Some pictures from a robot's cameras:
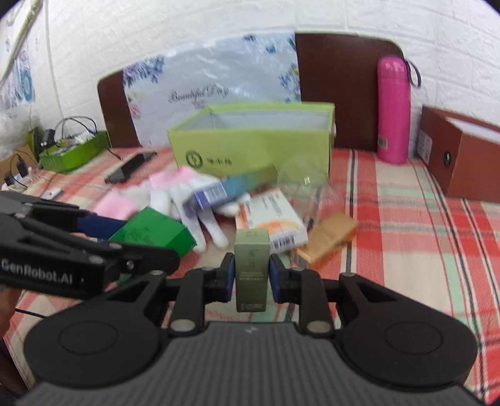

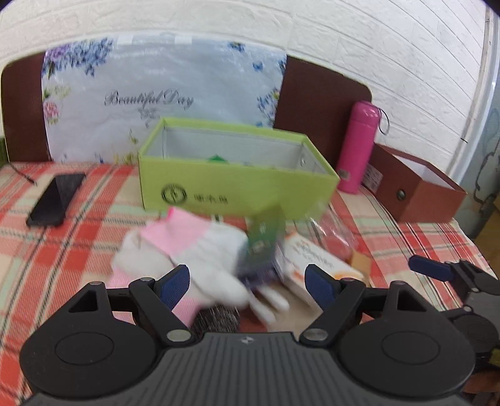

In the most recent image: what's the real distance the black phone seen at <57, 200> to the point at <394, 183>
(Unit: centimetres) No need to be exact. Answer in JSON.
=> {"result_cm": 64}
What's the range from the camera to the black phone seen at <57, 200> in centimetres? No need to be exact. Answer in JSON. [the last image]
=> {"result_cm": 28}
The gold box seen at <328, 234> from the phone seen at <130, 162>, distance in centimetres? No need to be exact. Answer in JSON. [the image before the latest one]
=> {"result_cm": 49}
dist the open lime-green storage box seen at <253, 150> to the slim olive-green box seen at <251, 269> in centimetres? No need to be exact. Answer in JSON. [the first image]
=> {"result_cm": 25}
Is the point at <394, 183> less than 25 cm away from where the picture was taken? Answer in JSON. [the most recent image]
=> {"result": false}
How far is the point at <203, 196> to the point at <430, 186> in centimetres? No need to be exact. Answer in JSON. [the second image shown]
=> {"result_cm": 44}
